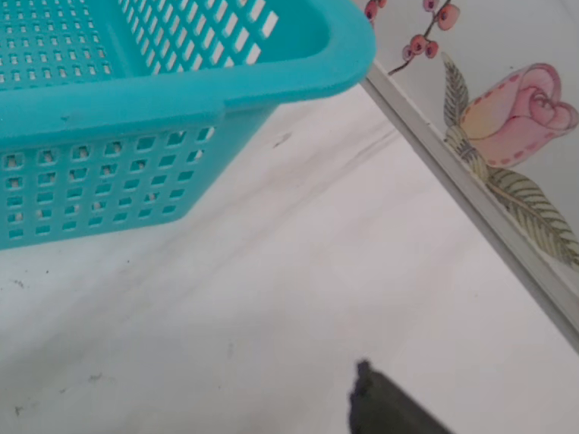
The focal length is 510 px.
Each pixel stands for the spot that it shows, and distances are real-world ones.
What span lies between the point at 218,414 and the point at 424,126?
0.946 ft

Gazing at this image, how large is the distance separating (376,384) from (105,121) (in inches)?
2.92

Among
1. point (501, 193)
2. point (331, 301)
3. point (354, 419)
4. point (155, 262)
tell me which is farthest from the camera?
point (501, 193)

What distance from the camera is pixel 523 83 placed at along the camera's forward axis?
0.37 metres

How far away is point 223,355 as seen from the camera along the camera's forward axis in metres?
0.21

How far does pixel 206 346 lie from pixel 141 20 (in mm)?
174

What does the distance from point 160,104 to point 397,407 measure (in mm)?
76

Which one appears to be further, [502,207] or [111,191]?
[502,207]

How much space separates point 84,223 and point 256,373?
8.3cm

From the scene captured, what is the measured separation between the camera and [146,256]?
21.9 centimetres

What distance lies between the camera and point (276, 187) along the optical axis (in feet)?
0.88

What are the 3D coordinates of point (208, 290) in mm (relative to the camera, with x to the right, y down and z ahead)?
(-34, 28, 221)

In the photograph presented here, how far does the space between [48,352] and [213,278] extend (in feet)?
0.24

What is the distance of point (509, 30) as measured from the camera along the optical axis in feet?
1.22

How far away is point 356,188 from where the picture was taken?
0.29 metres

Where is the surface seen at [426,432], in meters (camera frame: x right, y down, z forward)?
(0.018, 0.029, 0.096)

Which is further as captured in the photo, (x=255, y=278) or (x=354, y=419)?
(x=255, y=278)

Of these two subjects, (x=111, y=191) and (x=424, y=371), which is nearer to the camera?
(x=111, y=191)

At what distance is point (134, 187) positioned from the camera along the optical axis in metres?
0.18

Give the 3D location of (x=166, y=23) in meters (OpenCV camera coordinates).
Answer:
(-0.061, -0.094, 0.255)

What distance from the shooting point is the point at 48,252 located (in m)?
0.20

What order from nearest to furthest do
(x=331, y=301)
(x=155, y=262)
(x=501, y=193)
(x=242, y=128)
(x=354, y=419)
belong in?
(x=354, y=419), (x=242, y=128), (x=155, y=262), (x=331, y=301), (x=501, y=193)

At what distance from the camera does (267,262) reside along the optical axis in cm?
24.1
